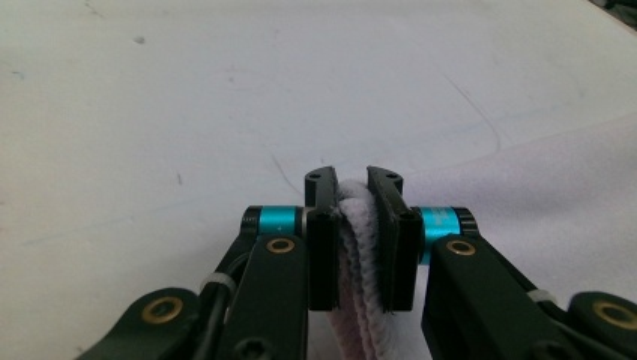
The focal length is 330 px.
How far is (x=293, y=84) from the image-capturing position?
19.1 centimetres

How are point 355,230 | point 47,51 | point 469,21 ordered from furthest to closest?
point 469,21, point 47,51, point 355,230

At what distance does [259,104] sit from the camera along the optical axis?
175mm

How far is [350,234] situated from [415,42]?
0.214 m

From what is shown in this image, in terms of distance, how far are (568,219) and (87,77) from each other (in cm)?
26.0

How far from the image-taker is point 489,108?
22.0 centimetres

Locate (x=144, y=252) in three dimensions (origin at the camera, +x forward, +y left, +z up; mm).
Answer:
(117, 63, -26)

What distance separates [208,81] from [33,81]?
0.256 ft

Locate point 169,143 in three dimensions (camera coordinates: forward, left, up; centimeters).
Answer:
(14.8, 6.8, 1.7)

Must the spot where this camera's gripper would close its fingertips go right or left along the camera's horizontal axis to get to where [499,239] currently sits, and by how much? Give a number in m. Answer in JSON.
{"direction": "right", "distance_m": 0.077}

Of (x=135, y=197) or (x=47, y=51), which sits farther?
(x=47, y=51)

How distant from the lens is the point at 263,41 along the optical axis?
21.0 centimetres

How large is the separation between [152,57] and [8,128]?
7.4 centimetres

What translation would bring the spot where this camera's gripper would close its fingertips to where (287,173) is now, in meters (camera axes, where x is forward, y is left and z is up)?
(0.038, 0.024, 0.011)

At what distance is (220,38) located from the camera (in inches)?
7.97

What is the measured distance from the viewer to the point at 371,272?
85 millimetres

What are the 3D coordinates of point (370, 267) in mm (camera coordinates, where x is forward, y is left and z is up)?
(85, -13, -23)

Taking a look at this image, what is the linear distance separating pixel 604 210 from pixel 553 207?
1.39 inches

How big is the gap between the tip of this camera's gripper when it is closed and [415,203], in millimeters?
56

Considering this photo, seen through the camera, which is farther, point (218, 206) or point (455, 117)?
point (455, 117)

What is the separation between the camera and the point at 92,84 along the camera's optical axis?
159mm

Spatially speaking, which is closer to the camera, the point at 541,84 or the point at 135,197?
the point at 135,197

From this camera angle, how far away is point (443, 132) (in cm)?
19.5

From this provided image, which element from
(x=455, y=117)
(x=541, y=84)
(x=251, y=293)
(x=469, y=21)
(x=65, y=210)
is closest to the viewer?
(x=251, y=293)

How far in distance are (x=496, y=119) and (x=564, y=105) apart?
77 mm

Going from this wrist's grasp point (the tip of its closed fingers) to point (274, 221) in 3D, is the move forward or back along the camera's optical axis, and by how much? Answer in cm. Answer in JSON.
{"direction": "back", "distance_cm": 3.1}

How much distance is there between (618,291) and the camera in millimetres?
153
